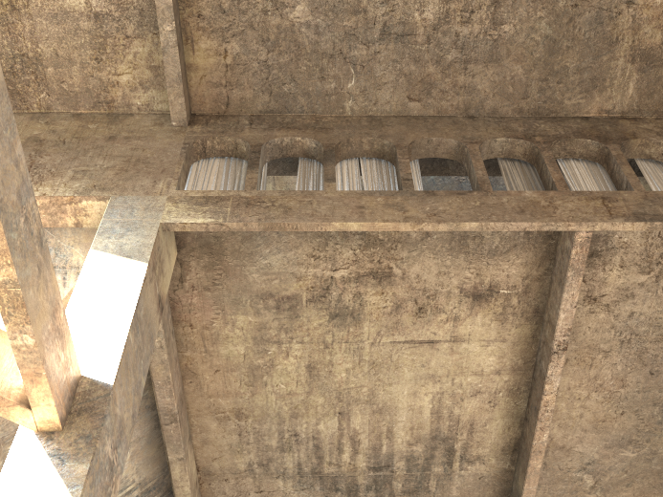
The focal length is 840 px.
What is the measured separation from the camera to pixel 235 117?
11191 mm

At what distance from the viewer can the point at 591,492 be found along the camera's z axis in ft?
39.2

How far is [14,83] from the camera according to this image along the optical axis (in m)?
11.1

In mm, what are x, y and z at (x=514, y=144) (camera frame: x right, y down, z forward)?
(2291, -1286, 10730)

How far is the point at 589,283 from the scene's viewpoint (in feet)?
32.8

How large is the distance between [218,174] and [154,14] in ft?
6.52

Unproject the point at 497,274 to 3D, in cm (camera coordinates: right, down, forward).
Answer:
(196, 31, 993)

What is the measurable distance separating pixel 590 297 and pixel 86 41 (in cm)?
682

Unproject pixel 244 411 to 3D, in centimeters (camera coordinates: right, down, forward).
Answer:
(-116, 215, 1101)

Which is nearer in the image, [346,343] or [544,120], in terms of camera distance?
[346,343]

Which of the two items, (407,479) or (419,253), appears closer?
(419,253)

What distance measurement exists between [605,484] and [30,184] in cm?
931

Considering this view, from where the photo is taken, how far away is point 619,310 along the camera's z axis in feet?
33.5

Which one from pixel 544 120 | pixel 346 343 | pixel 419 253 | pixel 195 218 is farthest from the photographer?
pixel 544 120

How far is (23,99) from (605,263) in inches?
293

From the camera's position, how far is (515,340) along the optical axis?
10.4m

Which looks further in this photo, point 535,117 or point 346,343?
point 535,117

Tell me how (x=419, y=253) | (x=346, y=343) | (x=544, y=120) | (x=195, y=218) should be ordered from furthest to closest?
(x=544, y=120), (x=346, y=343), (x=419, y=253), (x=195, y=218)

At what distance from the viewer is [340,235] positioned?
965 cm

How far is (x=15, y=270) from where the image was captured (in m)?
5.53

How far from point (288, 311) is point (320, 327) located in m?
0.45

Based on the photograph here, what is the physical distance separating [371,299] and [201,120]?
10.5 feet

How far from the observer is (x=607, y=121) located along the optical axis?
1114 cm
